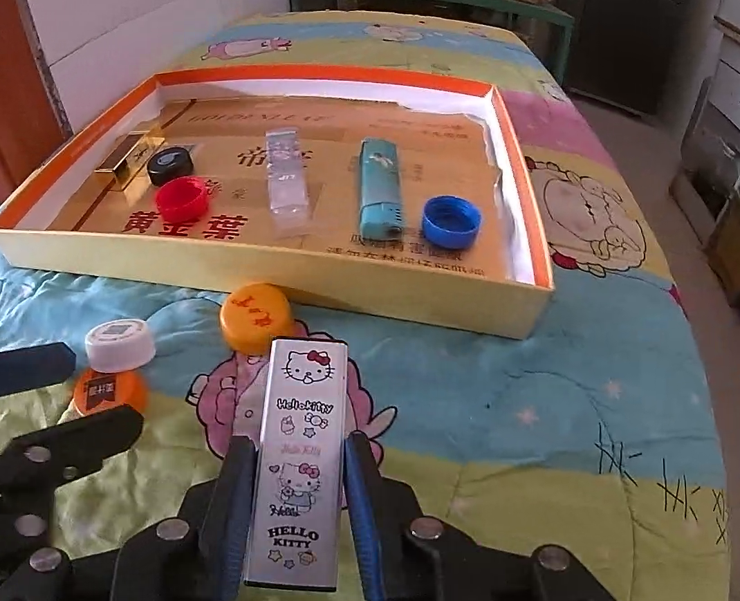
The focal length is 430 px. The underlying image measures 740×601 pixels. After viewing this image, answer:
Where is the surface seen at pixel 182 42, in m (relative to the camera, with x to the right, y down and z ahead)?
(-0.259, -0.395, 0.504)

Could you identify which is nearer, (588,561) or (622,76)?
(588,561)

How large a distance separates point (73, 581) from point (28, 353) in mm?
117

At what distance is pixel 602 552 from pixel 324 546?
10.9cm

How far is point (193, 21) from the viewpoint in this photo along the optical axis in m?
0.519

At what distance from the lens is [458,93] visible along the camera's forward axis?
1.031 feet

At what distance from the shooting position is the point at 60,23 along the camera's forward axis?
26.7 cm

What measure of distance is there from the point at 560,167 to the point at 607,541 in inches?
10.11

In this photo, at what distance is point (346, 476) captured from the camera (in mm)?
107

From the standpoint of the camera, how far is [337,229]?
0.220 metres

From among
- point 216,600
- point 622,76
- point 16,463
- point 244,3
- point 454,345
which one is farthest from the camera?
point 622,76

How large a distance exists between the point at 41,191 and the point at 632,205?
0.419 meters

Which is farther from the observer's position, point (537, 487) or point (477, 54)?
point (477, 54)

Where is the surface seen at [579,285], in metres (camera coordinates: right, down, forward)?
(0.114, -0.010, 0.209)

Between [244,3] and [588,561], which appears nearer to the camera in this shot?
[588,561]

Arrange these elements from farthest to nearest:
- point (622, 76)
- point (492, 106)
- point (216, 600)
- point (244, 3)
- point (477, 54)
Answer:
point (622, 76)
point (244, 3)
point (477, 54)
point (492, 106)
point (216, 600)

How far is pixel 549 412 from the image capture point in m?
0.161

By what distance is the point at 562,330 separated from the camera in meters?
0.189

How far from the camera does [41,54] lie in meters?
0.257

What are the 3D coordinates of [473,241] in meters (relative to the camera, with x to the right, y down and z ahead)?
(0.054, -0.031, 0.214)

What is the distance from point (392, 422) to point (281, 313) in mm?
62

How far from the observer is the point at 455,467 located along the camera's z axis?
14.4 centimetres

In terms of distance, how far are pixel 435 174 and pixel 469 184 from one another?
0.022 meters
